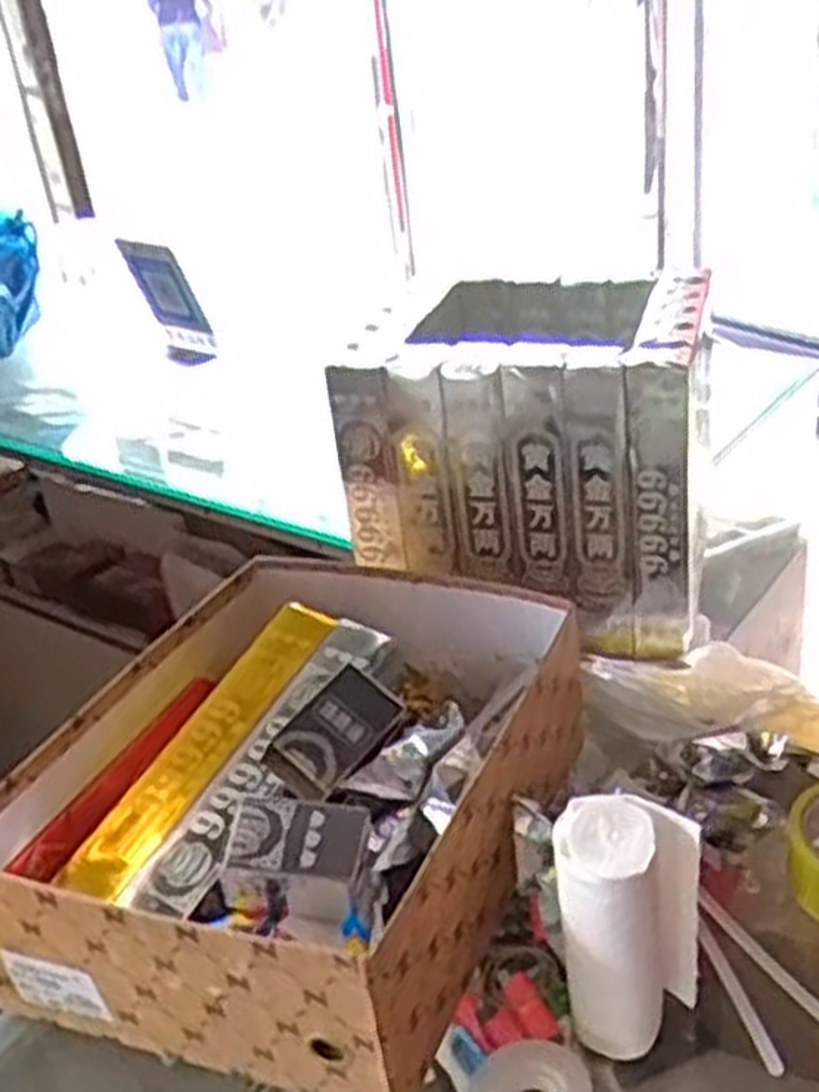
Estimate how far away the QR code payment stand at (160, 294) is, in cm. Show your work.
Edges: (142, 241), (202, 364)
Real span ~ 16.7 cm
Apparent span = sqrt((202 - 142)**2 + (364 - 241)**2) = 137 px
Focal length ~ 1140 px
Distance = focal length * real span / apparent span = 1140 * 16.7 / 137 = 139.0 cm
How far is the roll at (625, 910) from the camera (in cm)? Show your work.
Edges: (625, 795), (625, 1062)
Real span ~ 13.2 cm
Apparent span = 1062 - 795 = 267 px
Distance = focal length * real span / apparent span = 1140 * 13.2 / 267 = 56.4 cm
